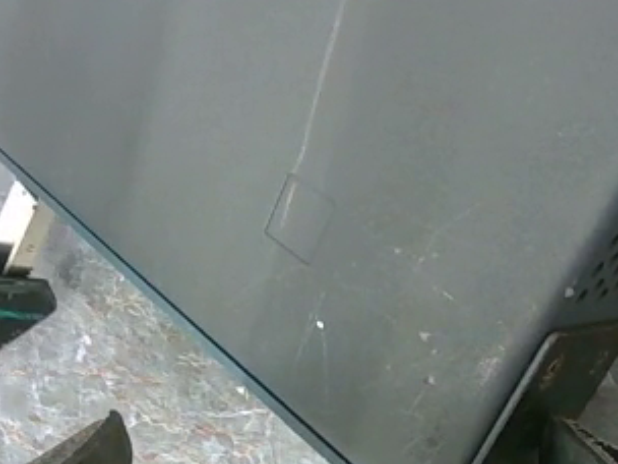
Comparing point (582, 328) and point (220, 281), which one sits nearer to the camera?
point (582, 328)

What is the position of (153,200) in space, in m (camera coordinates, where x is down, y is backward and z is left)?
(-0.007, -0.178, 0.034)

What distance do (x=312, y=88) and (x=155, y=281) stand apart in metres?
0.057

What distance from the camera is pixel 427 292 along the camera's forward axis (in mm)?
133

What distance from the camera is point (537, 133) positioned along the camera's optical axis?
4.83 inches

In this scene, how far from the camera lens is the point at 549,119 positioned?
122 millimetres

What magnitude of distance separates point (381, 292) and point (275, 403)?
3.3cm

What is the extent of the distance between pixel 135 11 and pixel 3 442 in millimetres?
183

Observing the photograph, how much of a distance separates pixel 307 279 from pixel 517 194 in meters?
0.044

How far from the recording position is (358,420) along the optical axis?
0.141 metres

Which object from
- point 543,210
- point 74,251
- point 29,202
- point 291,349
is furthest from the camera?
point 74,251

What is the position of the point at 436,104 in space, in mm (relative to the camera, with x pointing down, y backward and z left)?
(-21, -134, -21)

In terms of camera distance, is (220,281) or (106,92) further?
(106,92)

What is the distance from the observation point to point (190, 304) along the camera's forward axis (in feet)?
0.556

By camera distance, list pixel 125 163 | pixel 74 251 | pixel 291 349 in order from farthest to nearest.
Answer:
pixel 74 251 > pixel 125 163 > pixel 291 349

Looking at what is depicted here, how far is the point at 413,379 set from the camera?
0.441ft

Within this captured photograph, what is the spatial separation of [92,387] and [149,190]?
0.352 ft

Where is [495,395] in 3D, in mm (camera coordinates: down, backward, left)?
(26, -125, -30)

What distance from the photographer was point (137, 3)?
18.3 cm

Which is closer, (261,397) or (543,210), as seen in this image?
(543,210)

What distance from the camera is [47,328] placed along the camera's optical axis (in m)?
0.277

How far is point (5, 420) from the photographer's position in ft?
0.959
